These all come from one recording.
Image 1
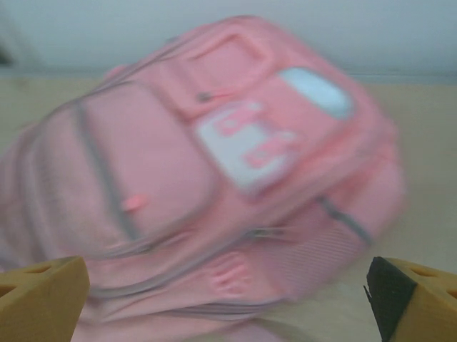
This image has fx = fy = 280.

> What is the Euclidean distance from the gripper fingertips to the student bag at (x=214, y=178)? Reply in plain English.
The distance from the fingertips to the student bag at (x=214, y=178) is 18.0 centimetres.
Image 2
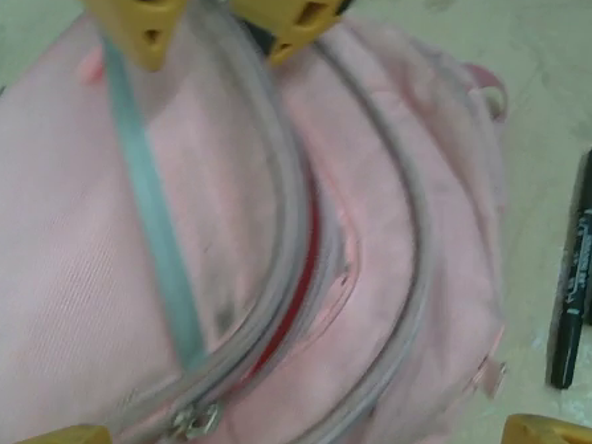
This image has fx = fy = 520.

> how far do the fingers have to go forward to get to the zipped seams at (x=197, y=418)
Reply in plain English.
The forward distance from the fingertips along the gripper's pointing direction to the zipped seams at (x=197, y=418) is 3.9 centimetres.
